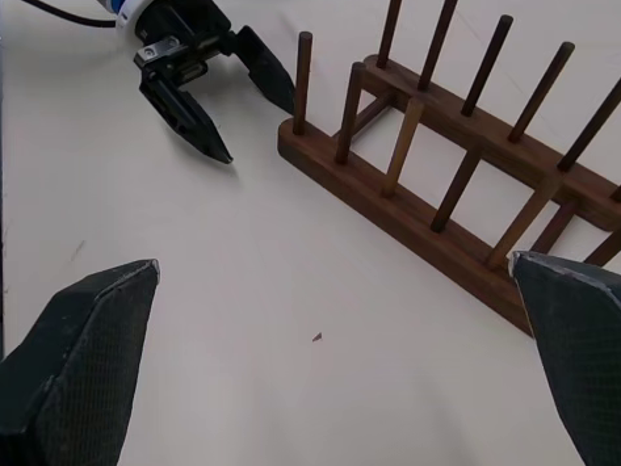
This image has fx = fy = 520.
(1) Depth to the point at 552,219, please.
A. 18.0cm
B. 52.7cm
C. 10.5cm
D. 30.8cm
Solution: D. 30.8cm
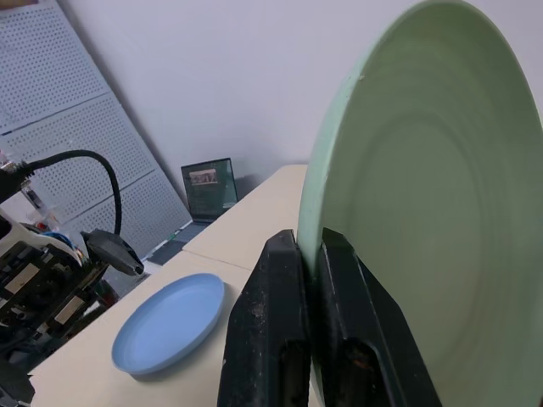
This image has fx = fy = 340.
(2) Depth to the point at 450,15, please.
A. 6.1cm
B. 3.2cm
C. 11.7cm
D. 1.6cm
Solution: C. 11.7cm
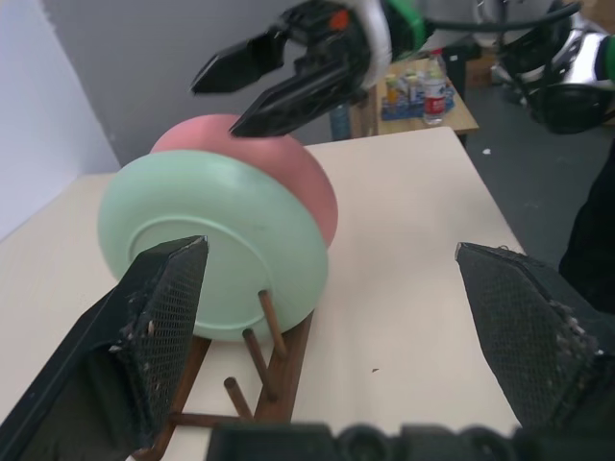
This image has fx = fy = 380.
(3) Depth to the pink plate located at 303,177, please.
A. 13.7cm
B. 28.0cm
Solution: B. 28.0cm
